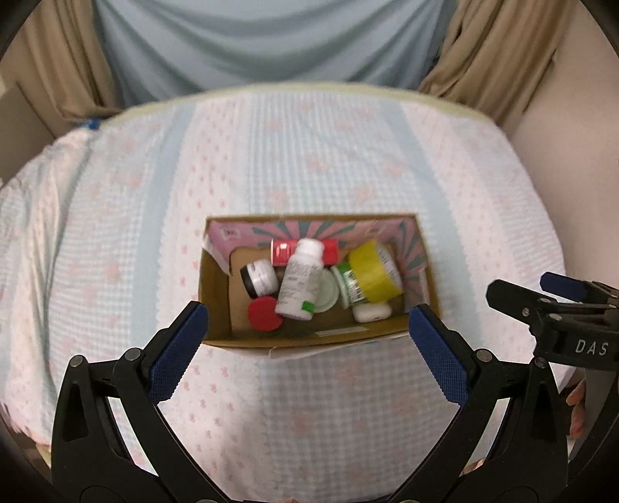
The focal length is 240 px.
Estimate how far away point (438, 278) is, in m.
0.38
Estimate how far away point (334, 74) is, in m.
0.72
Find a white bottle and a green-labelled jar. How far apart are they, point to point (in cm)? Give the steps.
White bottle: pixel (300, 284), depth ~ 29.0 cm
Green-labelled jar: pixel (350, 286), depth ~ 31.6 cm
Gap across the image ~ 6.7 cm
Depth gap = 31.6 - 29.0 = 2.6 cm
Straight-line distance = sqrt(gap across the image**2 + depth gap**2) = sqrt(6.7**2 + 2.6**2) = 7.2 cm
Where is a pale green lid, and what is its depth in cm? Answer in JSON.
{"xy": [325, 296], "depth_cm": 32.9}
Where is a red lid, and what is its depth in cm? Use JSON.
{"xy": [264, 314], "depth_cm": 31.3}
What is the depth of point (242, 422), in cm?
26.0
